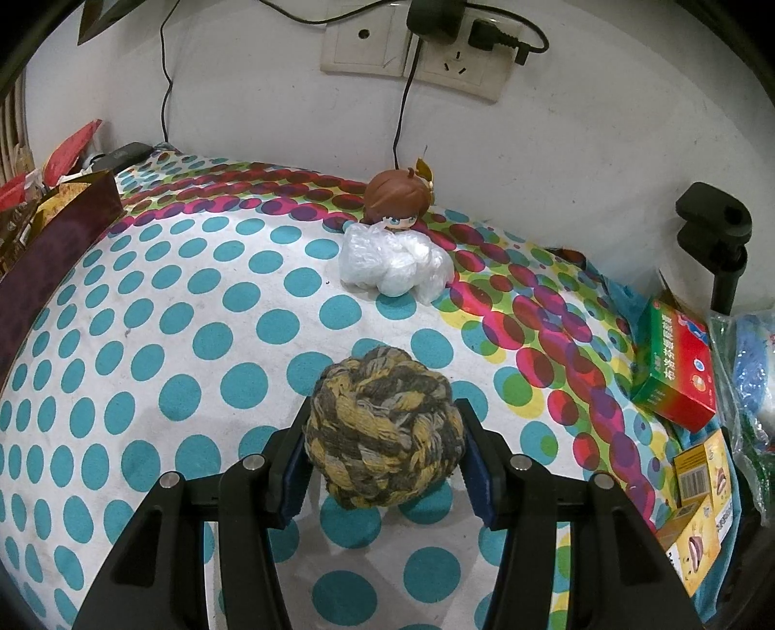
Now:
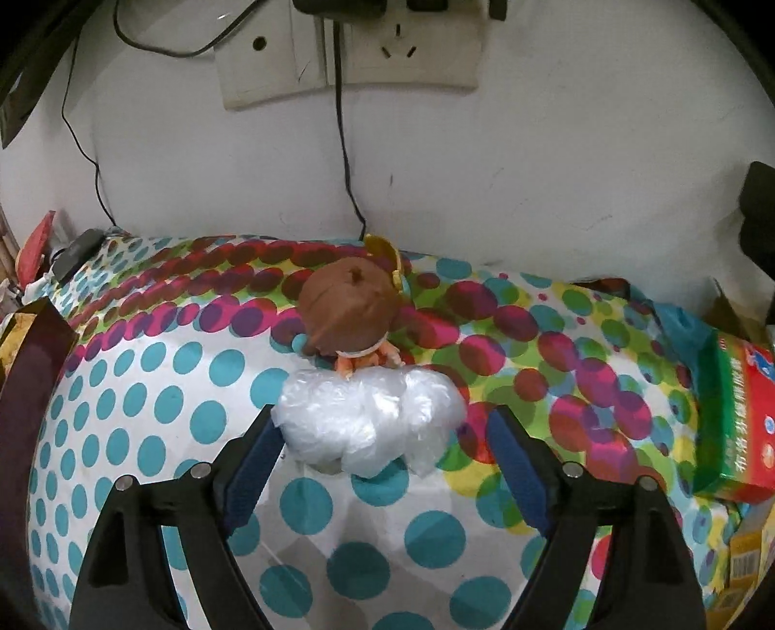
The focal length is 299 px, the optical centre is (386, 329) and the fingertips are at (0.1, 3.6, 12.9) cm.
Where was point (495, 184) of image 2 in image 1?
[496, 166]
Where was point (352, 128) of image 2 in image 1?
[409, 108]
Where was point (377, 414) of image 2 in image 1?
[414, 251]
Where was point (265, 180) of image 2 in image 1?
[333, 128]
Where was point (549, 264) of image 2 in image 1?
[525, 230]
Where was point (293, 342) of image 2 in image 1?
[343, 225]
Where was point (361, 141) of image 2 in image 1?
[412, 118]
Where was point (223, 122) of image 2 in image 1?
[313, 78]
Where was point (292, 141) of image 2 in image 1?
[364, 105]
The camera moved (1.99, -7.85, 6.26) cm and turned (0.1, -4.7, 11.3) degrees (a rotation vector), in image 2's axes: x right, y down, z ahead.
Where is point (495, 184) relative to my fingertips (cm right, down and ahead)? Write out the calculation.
Match in image 1: (496, 166)
Lens distortion: too large to triangulate
Depth ≈ 15.8 cm
Right of the camera ≈ 6.6 cm
Down from the camera ≈ -8.9 cm
From the fingertips = (right, down, depth) − fingertips = (6.6, -8.9, 15.8) − (0.1, 3.6, 12.9) = (6.5, -12.5, 2.9) cm
Between the fingers? no
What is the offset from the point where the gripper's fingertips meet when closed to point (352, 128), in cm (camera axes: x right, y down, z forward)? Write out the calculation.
Match in image 1: (409, 108)
Lens distortion: large, but it mostly cancels out here
Without the rotation = (409, 108) rotated by (-0.1, 4.7, -11.3) degrees = (390, 105)
Parallax in x = 390 − 352 = 38 px
Pixels from centre = 390 − 386 = 4 px
Depth = (focal length × move right − pixels from centre × move ahead) / parallax = (299 × 1.99 − 4 × 6.26) / 38 = (595.01 − 25.04) / 38 = 569.97 / 38 = 15.0 cm
Right of the camera ≈ -2.1 cm
Down from the camera ≈ -12.2 cm
From the fingertips = (right, down, depth) − fingertips = (-2.1, -12.2, 15.0) − (0.1, 3.6, 12.9) = (-2.2, -15.8, 2.1) cm
Between the fingers? no
